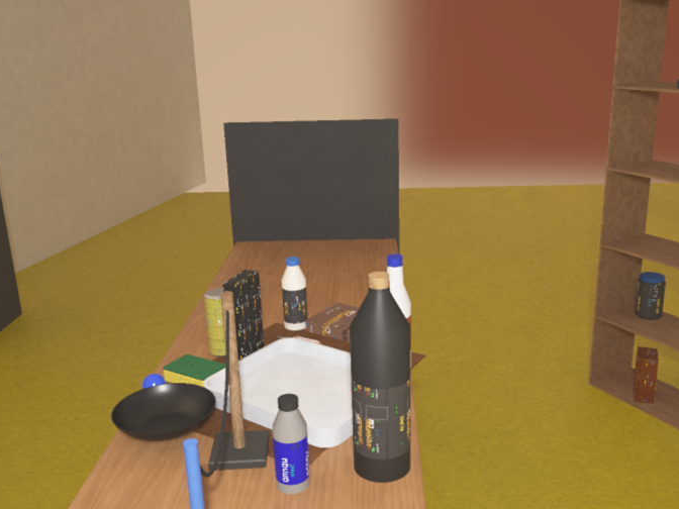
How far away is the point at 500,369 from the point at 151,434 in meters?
1.821

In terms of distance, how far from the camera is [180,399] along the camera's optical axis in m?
1.288

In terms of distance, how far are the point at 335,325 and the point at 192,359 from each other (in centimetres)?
32.0

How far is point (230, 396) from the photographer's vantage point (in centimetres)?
110.6

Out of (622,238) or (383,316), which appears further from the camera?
(622,238)

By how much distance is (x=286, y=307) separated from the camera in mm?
1595

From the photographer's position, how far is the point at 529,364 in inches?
107.78

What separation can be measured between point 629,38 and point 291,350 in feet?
5.022

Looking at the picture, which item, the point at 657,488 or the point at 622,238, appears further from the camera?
the point at 622,238

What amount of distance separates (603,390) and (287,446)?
1.816m

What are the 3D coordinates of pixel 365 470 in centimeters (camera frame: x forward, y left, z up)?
(106.3, -3.8, -32.1)

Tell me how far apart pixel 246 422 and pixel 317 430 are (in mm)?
154

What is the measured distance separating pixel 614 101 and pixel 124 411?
1784 millimetres

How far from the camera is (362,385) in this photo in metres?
1.021

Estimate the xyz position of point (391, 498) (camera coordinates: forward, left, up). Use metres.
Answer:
(1.023, -0.075, -0.350)

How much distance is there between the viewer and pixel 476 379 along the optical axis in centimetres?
263.7

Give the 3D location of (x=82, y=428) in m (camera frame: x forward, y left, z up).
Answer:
(2.409, 0.858, -0.582)

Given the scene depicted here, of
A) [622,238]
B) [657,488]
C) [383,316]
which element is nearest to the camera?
[383,316]

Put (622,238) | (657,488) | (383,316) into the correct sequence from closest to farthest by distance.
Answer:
(383,316) → (657,488) → (622,238)

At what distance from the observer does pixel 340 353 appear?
1413 millimetres

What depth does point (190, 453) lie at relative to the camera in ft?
2.421

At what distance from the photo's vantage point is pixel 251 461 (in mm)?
1100
